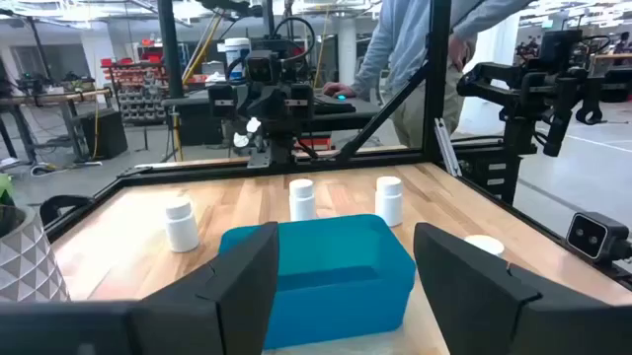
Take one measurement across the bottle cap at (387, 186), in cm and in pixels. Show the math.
Physical span ≈ 4.4 cm
Opposite edges: (377, 186), (402, 186)
Span in the image = 402 − 377 = 25 px
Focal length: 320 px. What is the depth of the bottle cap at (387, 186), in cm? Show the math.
Depth = focal length × physical span ÷ span in the image = 320 × 4.4 ÷ 25 = 56.3 cm
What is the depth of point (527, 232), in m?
0.567
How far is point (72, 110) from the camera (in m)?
3.828
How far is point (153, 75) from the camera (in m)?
4.442
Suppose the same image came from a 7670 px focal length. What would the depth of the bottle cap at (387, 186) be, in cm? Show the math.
Depth = focal length × physical span ÷ span in the image = 7670 × 4.4 ÷ 25 = 1349.9 cm
